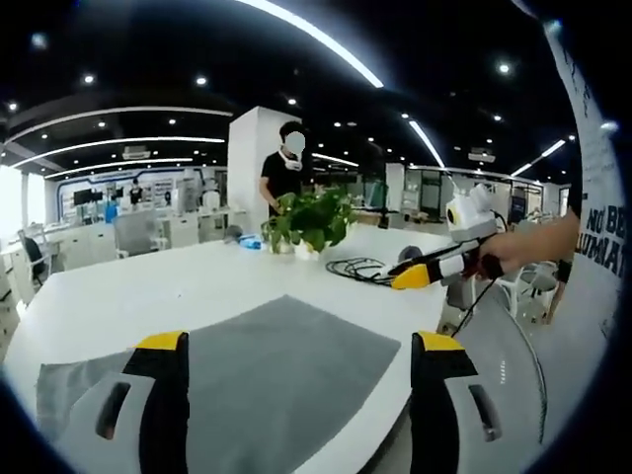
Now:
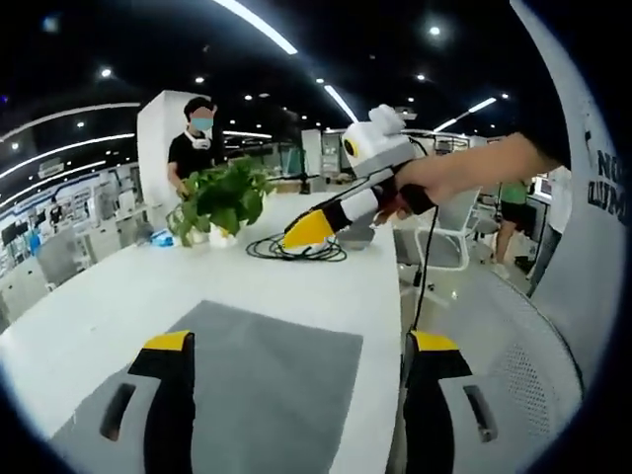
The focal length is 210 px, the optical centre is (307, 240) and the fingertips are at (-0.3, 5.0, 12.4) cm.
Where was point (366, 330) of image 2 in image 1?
[405, 340]
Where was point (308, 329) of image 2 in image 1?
[364, 330]
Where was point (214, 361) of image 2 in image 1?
[287, 339]
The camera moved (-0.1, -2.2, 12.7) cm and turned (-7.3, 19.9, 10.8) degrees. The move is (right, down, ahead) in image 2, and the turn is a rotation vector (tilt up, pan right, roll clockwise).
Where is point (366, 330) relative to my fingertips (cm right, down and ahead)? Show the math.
Match in image 1: (405, 340)
Lens distortion: too large to triangulate
Depth ≈ 31.5 cm
Right of the camera ≈ 9.8 cm
Down from the camera ≈ 15.1 cm
Offset = (right, down, depth) − fingertips = (9.8, 15.1, 31.5) − (-0.3, 5.0, 12.4) = (10.1, 10.1, 19.1) cm
Between the fingers? no
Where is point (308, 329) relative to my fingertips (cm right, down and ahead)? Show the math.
Match in image 1: (364, 330)
Lens distortion: too large to triangulate
Depth ≈ 33.1 cm
Right of the camera ≈ 0.2 cm
Down from the camera ≈ 15.0 cm
Offset = (right, down, depth) − fingertips = (0.2, 15.0, 33.1) − (-0.3, 5.0, 12.4) = (0.5, 10.0, 20.7) cm
Between the fingers? no
